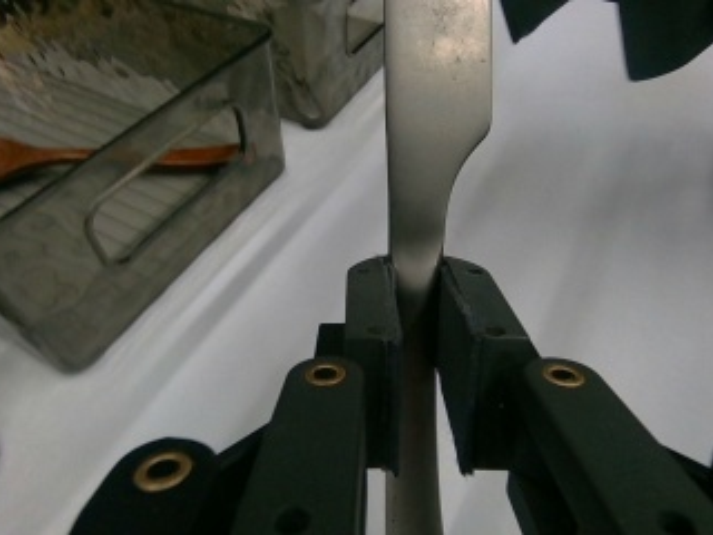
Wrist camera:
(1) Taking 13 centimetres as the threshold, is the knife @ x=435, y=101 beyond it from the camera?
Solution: no
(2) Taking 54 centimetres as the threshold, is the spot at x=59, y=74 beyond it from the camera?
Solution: no
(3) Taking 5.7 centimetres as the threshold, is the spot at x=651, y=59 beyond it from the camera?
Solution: yes
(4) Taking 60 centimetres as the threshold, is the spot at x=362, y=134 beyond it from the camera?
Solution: no
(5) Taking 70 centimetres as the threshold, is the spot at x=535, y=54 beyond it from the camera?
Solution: no
